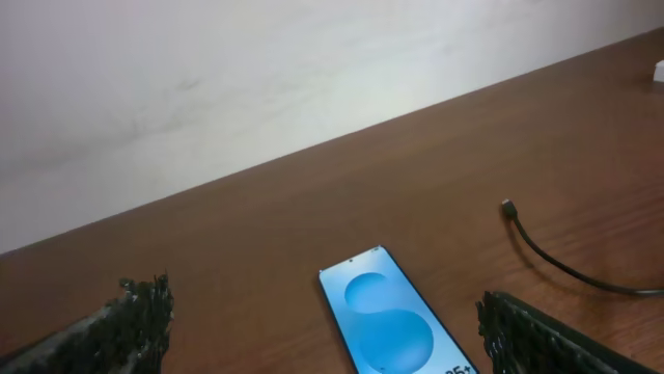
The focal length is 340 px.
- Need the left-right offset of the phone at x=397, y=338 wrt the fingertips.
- 5.2 cm right
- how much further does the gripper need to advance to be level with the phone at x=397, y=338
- 11.5 cm
